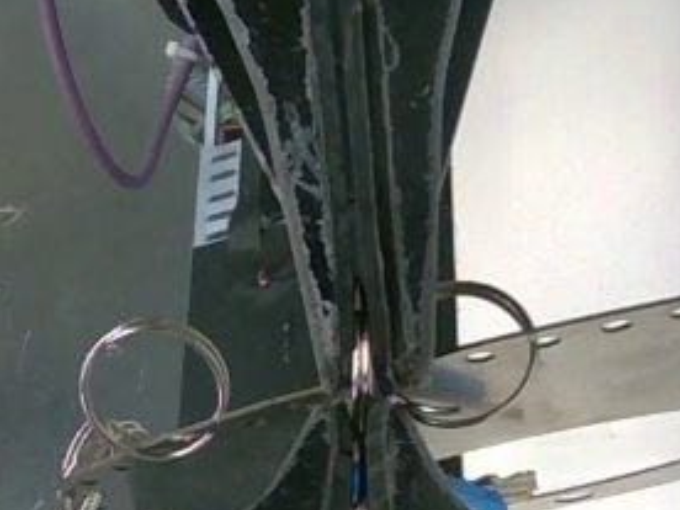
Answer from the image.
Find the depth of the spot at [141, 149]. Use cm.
60.8 centimeters
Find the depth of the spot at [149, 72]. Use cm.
62.6 centimeters
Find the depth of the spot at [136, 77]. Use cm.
63.3 centimeters
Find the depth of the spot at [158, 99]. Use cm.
61.4 centimeters
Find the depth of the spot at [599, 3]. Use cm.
47.3 centimeters
